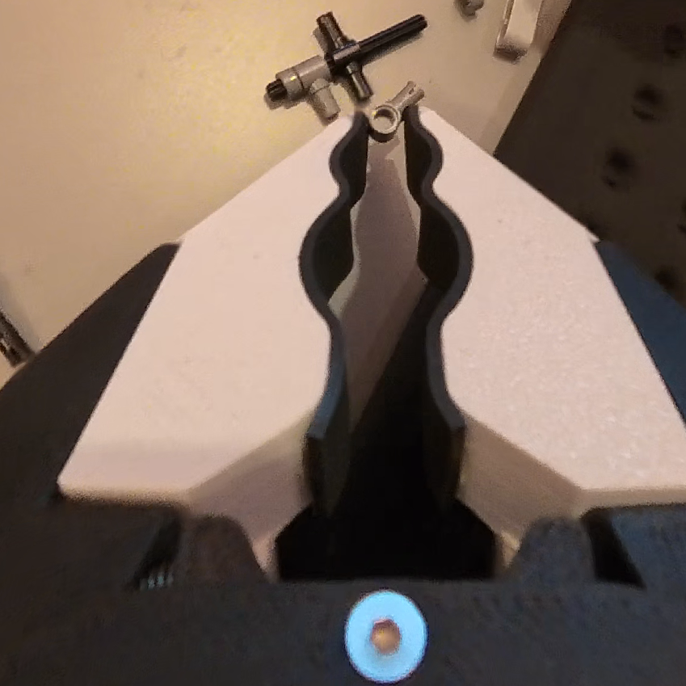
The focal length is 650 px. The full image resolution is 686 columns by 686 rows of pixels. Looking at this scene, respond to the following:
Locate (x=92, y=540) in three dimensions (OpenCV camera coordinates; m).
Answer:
(-0.022, 0.016, 0.067)

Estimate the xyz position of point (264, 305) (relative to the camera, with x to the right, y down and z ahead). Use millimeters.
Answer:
(-10, -6, 86)

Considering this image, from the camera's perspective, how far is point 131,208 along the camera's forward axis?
0.154 meters

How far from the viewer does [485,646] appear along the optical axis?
0.055 m

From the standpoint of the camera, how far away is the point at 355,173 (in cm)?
12.2

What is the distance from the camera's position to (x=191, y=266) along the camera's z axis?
0.092m

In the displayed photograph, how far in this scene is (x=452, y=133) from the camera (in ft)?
0.372

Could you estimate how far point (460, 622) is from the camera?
0.056 metres

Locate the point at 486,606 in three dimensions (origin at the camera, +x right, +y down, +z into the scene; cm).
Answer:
(1.2, 1.9, 5.7)

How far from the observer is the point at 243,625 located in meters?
0.057

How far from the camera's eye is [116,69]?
0.150 m

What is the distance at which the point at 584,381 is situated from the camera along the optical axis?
2.96 inches
